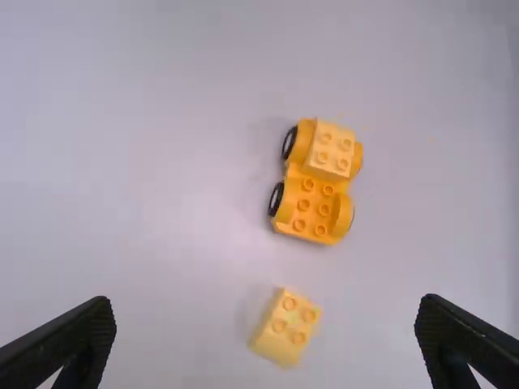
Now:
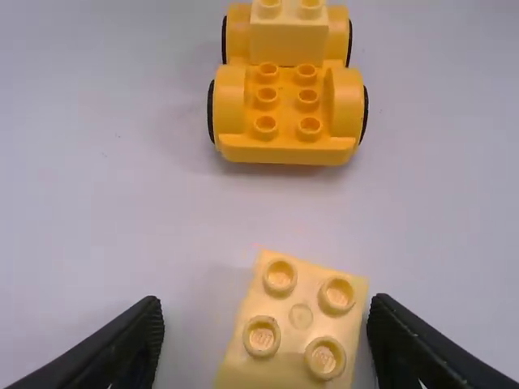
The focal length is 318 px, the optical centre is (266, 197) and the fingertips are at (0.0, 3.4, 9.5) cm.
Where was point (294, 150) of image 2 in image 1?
[310, 239]
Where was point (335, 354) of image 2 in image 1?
[303, 337]
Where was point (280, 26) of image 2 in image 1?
[323, 170]
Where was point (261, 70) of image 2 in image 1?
[305, 184]
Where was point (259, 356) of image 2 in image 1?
[277, 331]
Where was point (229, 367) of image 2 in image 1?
[267, 333]
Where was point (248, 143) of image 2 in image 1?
[289, 230]
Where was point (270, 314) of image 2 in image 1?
[285, 318]
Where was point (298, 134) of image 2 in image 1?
[314, 233]
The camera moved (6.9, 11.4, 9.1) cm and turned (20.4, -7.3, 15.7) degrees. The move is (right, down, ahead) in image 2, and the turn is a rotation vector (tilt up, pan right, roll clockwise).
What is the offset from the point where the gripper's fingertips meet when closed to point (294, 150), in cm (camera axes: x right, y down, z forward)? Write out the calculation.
Match in image 1: (310, 239)
Lens distortion: small
With the camera's turn undone = (310, 239) rotated by (-20.4, 7.3, -15.7) degrees = (388, 345)
Parallax in y = 345 − 150 = 195 px
Pixels from centre = 345 − 197 = 148 px
Depth = (focal length × move down − pixels from centre × move ahead) ÷ parallax = (318 × 11.4 − 148 × 9.1) ÷ 195 = (3625.2 − 1346.8) ÷ 195 = 2278.4 ÷ 195 = 11.7 cm
Right of the camera = (x − centre x) × depth ÷ focal length = (294 − 266) × 11.7 ÷ 318 = 1.0 cm
Down from the camera = (y − centre y) × depth ÷ focal length = (150 − 197) × 11.7 ÷ 318 = -1.7 cm
From the fingertips = (right, down, depth) − fingertips = (1.0, -1.7, 11.7) − (0.0, 3.4, 9.5) = (1.0, -5.1, 2.2) cm
Between the fingers? no
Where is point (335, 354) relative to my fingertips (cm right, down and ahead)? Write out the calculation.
Match in image 1: (303, 337)
Lens distortion: small
With the camera's turn undone = (303, 337) rotated by (-20.4, 7.3, -15.7) degrees = (428, 485)
Parallax in y = 485 − 354 = 131 px
Pixels from centre = 485 − 197 = 288 px
Depth = (focal length × move down − pixels from centre × move ahead) ÷ parallax = (318 × 11.4 − 288 × 9.1) ÷ 131 = (3625.2 − 2620.8) ÷ 131 = 1004.4 ÷ 131 = 7.7 cm
Right of the camera = (x − centre x) × depth ÷ focal length = (335 − 266) × 7.7 ÷ 318 = 1.7 cm
Down from the camera = (y − centre y) × depth ÷ focal length = (354 − 197) × 7.7 ÷ 318 = 3.8 cm
From the fingertips = (right, down, depth) − fingertips = (1.7, 3.8, 7.7) − (0.0, 3.4, 9.5) = (1.7, 0.4, -1.8) cm
Between the fingers? yes
